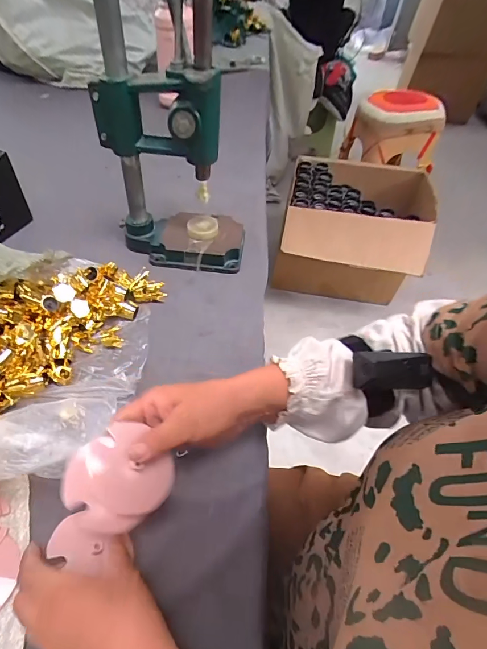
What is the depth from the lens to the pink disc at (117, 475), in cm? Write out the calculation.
Edge pixels: (62, 477), (175, 476)
Physical size parallel to the image plane ≈ 9.7 cm
Size in pixels = sqrt((175 - 62)^2 + (477 - 476)^2) = 113 px
Focal length ≈ 360 px
Distance = focal length * physical size / size in pixels = 360 * 9.7 / 113 = 30.9 cm
